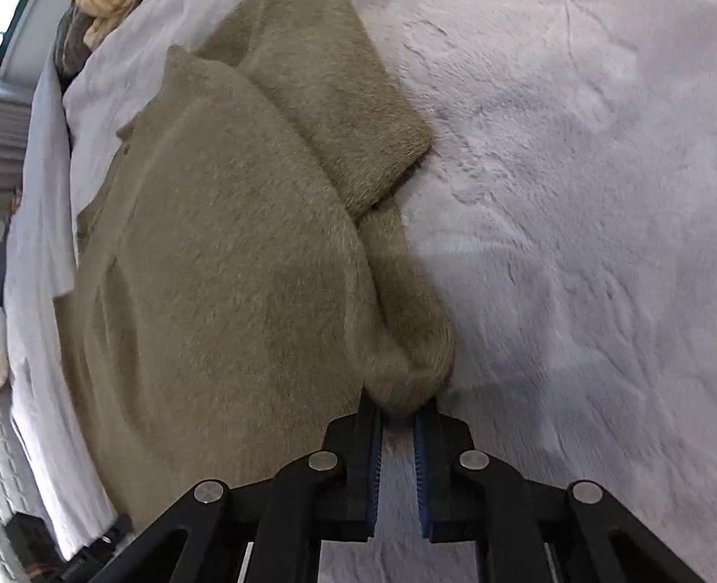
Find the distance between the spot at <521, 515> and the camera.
5.7 centimeters

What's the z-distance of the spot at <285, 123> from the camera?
13.4 centimeters

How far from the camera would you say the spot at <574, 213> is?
8.1 centimeters

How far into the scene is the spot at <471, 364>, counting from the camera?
9.9 centimeters

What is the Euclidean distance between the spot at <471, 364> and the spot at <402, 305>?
2.7 centimeters

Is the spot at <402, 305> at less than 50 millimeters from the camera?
no

